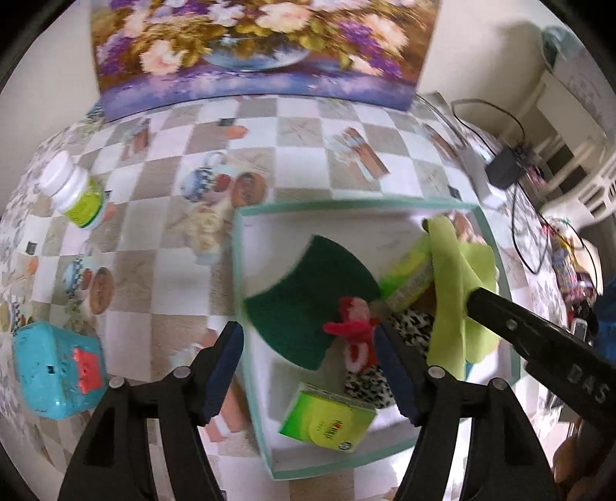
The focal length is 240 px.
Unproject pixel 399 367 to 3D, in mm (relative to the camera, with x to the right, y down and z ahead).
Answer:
(36, 40, 81)

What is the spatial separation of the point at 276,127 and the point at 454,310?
11.77 inches

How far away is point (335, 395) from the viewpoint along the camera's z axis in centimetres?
16.0

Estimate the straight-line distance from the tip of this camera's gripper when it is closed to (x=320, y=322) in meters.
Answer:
0.04

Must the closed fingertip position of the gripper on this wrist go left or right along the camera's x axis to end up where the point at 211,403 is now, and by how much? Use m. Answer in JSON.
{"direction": "left", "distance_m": 0.033}

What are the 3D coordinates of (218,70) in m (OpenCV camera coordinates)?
(-0.144, -0.313, 0.265)

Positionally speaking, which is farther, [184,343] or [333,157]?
[333,157]

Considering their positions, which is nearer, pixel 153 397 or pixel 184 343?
pixel 153 397

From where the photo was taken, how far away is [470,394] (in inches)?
2.43

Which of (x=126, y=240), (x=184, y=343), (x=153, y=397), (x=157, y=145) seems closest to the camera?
(x=153, y=397)

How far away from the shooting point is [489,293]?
111mm

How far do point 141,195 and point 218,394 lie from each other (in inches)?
10.41

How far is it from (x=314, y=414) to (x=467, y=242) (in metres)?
0.23

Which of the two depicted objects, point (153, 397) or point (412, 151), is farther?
point (412, 151)

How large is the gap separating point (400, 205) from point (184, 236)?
23.0 centimetres

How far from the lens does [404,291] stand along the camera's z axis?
0.17 meters

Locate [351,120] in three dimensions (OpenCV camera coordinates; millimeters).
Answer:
(67, -218, 305)

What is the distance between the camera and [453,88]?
1.130ft

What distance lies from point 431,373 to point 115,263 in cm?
29.0

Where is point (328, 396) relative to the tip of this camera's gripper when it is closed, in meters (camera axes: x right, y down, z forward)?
(0.016, 0.062, 0.024)

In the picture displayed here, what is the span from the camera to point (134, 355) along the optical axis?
17.2 centimetres

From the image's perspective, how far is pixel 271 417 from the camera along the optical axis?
16.9 centimetres

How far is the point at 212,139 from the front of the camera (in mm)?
266

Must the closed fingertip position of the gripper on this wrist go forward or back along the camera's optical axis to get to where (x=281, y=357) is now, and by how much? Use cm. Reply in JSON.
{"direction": "forward", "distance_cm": 5.7}

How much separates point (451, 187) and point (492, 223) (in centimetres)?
9.1

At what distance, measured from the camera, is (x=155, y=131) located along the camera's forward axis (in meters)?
0.27

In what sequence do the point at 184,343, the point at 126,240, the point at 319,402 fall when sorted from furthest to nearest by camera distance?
1. the point at 126,240
2. the point at 184,343
3. the point at 319,402
